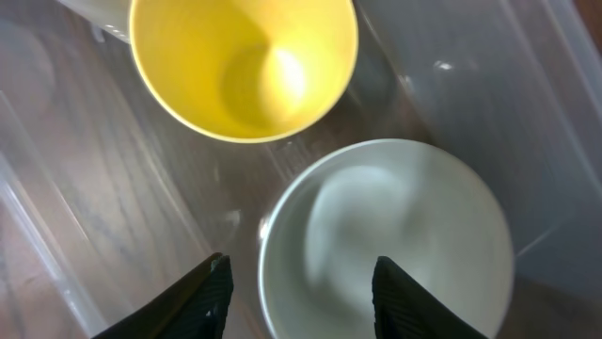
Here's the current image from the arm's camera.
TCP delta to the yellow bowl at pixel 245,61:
3.2 centimetres left; 5.3 centimetres up; 12.2 centimetres forward
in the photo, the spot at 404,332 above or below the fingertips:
below
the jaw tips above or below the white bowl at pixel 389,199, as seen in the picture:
below
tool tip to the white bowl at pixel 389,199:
11.7 centimetres
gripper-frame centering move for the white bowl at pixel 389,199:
5.8 centimetres right; 2.8 centimetres down
